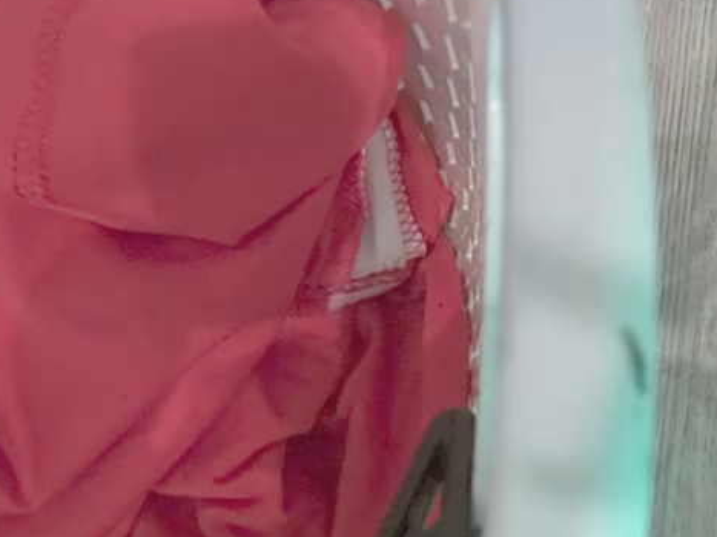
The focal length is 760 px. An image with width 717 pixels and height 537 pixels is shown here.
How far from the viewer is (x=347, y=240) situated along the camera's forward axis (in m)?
0.155

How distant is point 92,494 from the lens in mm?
174

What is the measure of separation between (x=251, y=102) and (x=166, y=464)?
0.084 metres

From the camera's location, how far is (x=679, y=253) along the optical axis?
8.10 inches

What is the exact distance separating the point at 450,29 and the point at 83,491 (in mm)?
124

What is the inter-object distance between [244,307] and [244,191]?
25 mm

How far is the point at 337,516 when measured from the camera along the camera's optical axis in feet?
0.553

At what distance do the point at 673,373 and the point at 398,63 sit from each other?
12.3 centimetres

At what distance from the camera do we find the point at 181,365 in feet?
0.501

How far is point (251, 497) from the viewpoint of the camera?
0.566 feet

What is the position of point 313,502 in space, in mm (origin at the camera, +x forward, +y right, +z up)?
(171, -10, -52)

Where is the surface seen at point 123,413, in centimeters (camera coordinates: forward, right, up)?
(15.8, -4.6, -2.9)

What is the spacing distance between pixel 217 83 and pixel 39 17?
1.16 inches

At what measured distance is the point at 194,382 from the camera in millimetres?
155

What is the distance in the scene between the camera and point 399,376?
171 millimetres

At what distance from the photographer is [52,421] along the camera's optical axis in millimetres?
160

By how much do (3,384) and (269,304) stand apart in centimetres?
5.4

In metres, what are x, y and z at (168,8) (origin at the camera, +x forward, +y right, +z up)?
(0.125, -0.029, 0.040)
